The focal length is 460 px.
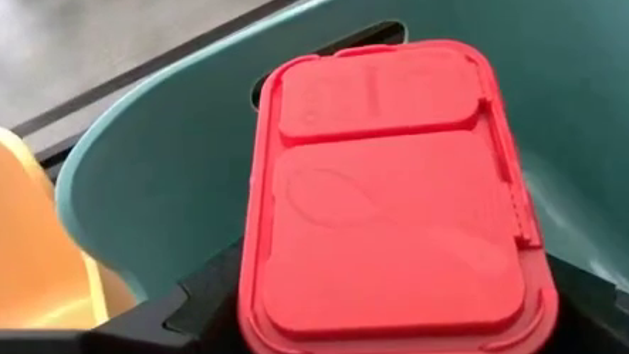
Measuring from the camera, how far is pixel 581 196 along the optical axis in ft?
0.468

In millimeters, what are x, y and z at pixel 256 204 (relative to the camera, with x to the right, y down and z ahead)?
(-10, 5, 79)

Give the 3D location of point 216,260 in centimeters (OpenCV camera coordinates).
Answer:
(-1.8, 1.5, 8.5)

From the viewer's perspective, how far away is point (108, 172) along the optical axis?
0.114 m

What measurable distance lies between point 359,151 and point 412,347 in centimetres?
3.2

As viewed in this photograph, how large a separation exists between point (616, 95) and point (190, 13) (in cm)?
180.5

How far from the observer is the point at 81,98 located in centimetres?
158.4

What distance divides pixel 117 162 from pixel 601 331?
107 millimetres

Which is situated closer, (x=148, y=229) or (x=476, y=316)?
(x=476, y=316)

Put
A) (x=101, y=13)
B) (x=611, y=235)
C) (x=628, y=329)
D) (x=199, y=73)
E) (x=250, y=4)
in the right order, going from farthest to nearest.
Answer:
(x=101, y=13) → (x=250, y=4) → (x=611, y=235) → (x=199, y=73) → (x=628, y=329)

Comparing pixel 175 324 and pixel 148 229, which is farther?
pixel 148 229

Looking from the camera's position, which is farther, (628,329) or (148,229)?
(148,229)

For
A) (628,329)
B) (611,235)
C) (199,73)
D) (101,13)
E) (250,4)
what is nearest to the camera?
(628,329)

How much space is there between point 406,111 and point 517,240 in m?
0.029

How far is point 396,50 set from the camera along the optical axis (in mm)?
91

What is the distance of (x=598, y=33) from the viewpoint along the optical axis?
0.366ft

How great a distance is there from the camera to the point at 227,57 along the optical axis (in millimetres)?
117

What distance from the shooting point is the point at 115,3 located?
188.5 centimetres

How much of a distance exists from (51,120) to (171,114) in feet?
5.505

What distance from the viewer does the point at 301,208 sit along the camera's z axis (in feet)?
0.245

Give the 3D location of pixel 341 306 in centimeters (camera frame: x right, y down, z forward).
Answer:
(0.4, 1.8, 6.5)

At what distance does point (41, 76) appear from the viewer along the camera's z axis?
171.1cm

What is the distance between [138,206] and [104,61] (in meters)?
1.765
